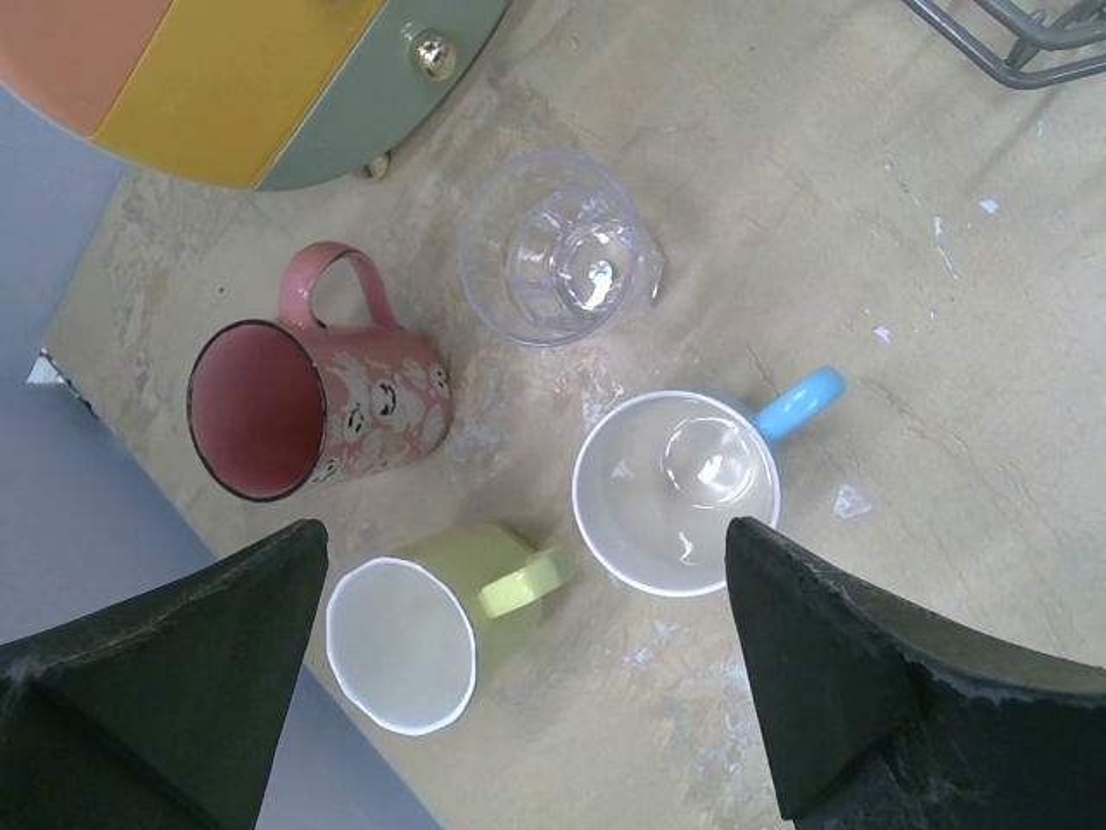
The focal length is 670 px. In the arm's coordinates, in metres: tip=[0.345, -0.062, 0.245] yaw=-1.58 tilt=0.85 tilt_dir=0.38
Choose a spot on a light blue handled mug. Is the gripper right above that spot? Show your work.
Light blue handled mug: at (678, 462)
Where the gripper would land: (711, 444)
Offset right in the picture ≈ -0.018 m
Offset up in the picture ≈ -0.010 m
Picture right, in the arm's axes = (cos(yaw), sin(yaw)) = (cos(-1.58), sin(-1.58)) = (-0.009, -1.000)
Picture up, in the arm's axes = (-sin(yaw), cos(yaw)) = (1.000, -0.009)
Move = offset right × picture right + offset up × picture up = -0.018 × (-0.009, -1.000) + (-0.010) × (1.000, -0.009) = (-0.010, 0.018) m
Target = tip + move = (0.345, -0.062) + (-0.010, 0.018) = (0.335, -0.044) m
Distance to move = √((-0.010)² + 0.018²) = 0.021 m
Lined up (within 0.02 m)? 0.021 ≥ 0.02, so no
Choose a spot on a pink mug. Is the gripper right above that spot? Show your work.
Pink mug: at (301, 405)
Where the gripper would land: (711, 444)
Offset right in the picture ≈ -0.232 m
Offset up in the picture ≈ 0.019 m
Picture right, in the arm's axes = (cos(yaw), sin(yaw)) = (cos(-1.58), sin(-1.58)) = (-0.009, -1.000)
Picture up, in the arm's axes = (-sin(yaw), cos(yaw)) = (1.000, -0.009)
Move = offset right × picture right + offset up × picture up = -0.232 × (-0.009, -1.000) + 0.019 × (1.000, -0.009) = (0.021, 0.232) m
Target = tip + move = (0.345, -0.062) + (0.021, 0.232) = (0.366, 0.170) m
Distance to move = √(0.021² + 0.232²) = 0.233 m
Lined up (within 0.02 m)? 0.233 ≥ 0.02, so no
